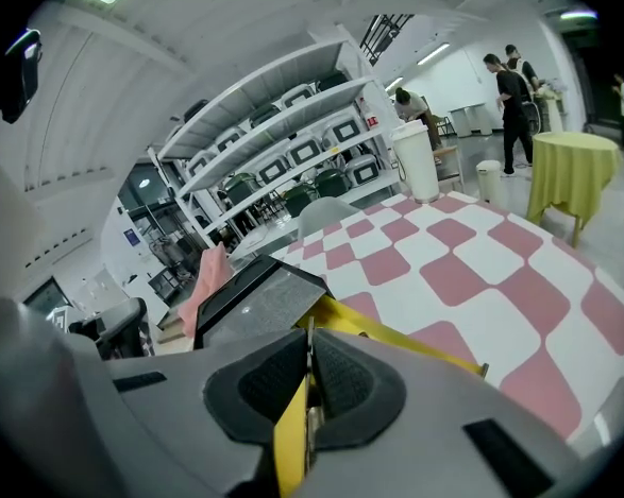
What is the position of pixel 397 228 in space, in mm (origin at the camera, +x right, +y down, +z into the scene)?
(190, -46, 334)

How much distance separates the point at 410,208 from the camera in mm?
373

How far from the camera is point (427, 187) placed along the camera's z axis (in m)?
0.33

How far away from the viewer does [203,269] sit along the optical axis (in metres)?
1.45

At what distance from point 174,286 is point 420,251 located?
17.051 feet

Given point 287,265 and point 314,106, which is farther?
point 314,106

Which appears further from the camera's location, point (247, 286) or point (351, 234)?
point (351, 234)

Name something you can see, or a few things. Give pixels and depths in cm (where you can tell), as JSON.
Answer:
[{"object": "white bin", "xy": [418, 159], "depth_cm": 30.1}, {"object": "small round table", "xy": [570, 167]}]

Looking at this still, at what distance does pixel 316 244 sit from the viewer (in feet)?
1.57

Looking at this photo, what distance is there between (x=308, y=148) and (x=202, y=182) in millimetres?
1053

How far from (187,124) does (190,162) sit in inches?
15.68

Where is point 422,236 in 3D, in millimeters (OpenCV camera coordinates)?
(211, -25, 271)

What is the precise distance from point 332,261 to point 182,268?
5.30 m

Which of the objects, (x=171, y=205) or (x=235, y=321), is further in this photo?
(x=171, y=205)

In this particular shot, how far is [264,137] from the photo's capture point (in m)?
1.22

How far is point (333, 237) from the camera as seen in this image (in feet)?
1.51

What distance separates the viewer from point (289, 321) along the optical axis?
6.93 inches

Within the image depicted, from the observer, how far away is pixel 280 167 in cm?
133.7
